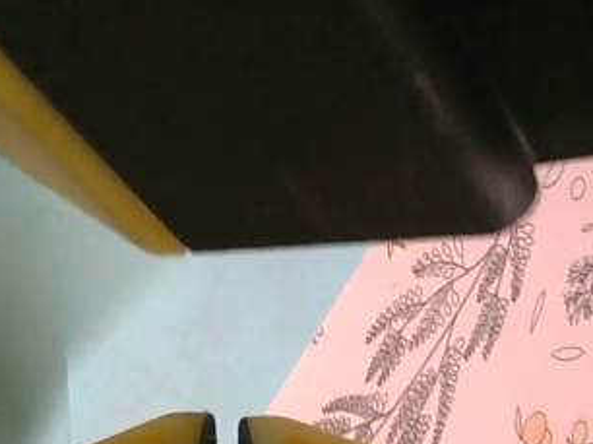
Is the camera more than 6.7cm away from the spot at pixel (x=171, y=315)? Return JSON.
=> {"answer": true}
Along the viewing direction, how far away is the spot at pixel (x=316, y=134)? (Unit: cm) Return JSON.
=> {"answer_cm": 6.7}
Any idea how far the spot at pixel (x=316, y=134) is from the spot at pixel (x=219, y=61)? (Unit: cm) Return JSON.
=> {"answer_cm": 1.1}
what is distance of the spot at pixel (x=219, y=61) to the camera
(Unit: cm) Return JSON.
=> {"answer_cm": 6.3}
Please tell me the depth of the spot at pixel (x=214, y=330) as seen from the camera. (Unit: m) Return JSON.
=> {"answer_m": 0.132}
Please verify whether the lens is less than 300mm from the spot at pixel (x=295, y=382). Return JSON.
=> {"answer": true}
